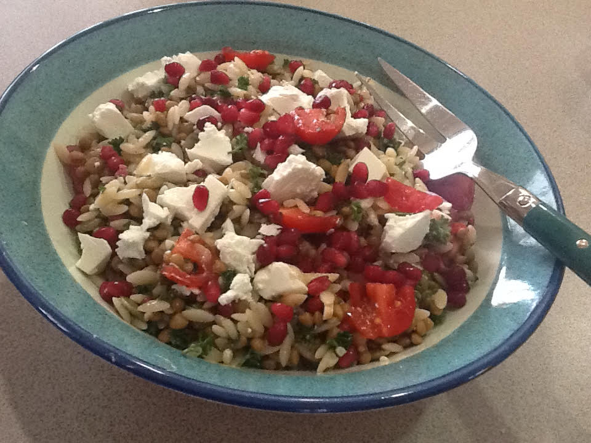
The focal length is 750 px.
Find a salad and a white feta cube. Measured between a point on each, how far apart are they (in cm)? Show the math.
Salad: pixel (266, 216), depth: about 37.3 cm
White feta cube: pixel (294, 179), depth: about 36.8 cm
Difference across the image: about 2.3 cm
Depth difference = 37.3 - 36.8 = 0.5 cm
Distance = sqrt(difference across the image^2 + depth difference^2) = sqrt(2.3^2 + 0.5^2) = 2.4 cm
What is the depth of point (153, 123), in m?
0.410
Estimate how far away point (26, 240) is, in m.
0.334
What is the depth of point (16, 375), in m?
0.346
